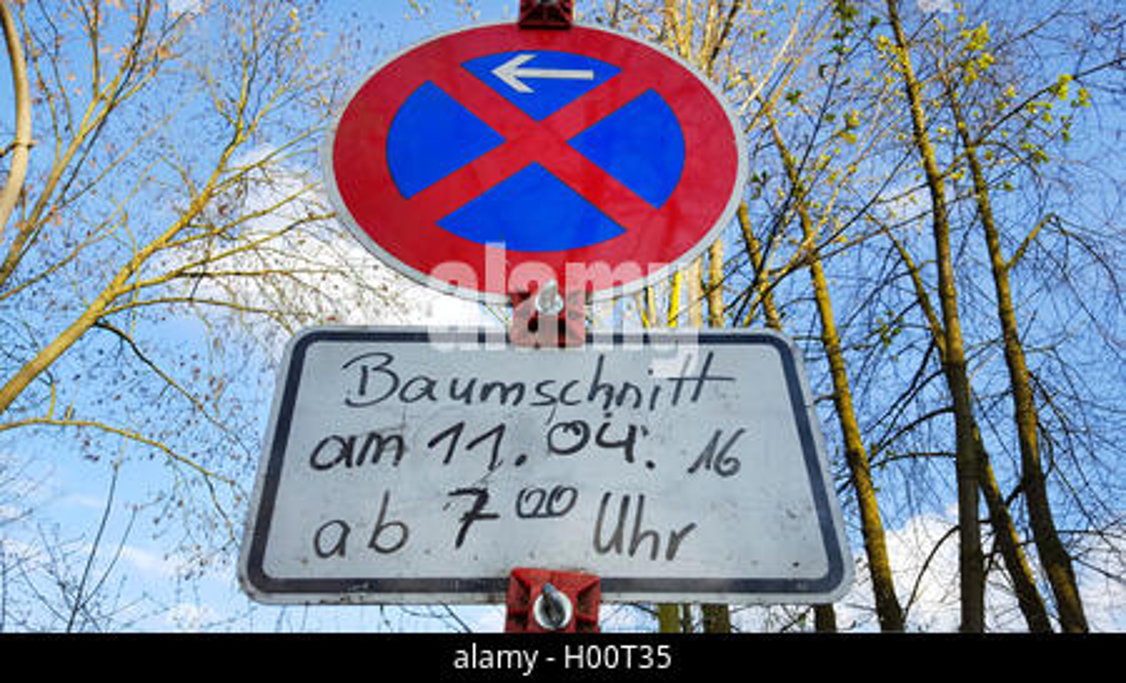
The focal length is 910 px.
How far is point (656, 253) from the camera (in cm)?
86.2
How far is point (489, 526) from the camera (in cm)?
70.1
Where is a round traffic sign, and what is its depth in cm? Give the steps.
Position in the image: (536, 161)
Opposite edges: (326, 161), (741, 161)
Apparent span = 741 − 326 = 415 px
Real span ≈ 42.0 cm
Distance = focal length × real span / apparent span = 910 × 42.0 / 415 = 92.1 cm
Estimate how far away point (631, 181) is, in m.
0.916
